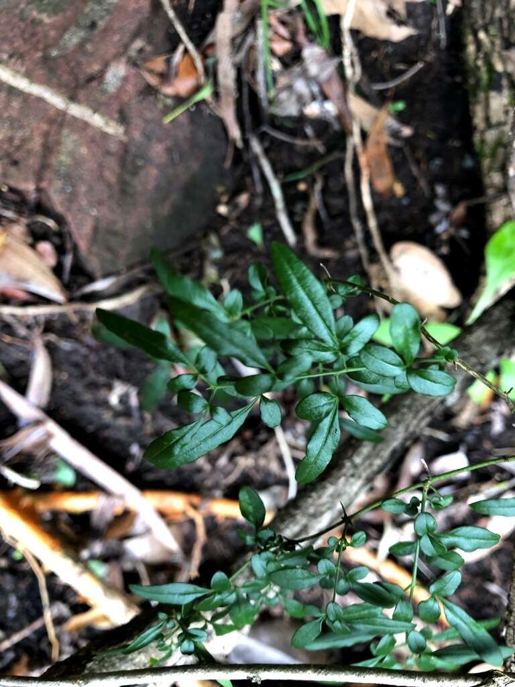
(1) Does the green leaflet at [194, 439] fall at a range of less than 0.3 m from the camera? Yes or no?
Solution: Yes
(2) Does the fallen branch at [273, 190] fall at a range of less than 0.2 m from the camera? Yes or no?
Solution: No
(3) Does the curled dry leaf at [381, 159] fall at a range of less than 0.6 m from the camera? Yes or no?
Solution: Yes
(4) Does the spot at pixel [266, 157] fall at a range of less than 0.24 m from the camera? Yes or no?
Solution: No
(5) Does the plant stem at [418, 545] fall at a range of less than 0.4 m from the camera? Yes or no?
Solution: Yes
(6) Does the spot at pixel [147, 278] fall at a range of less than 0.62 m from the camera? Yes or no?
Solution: Yes
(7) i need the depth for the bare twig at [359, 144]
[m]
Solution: About 0.361 m
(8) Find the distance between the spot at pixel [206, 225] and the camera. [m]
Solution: About 0.365 m
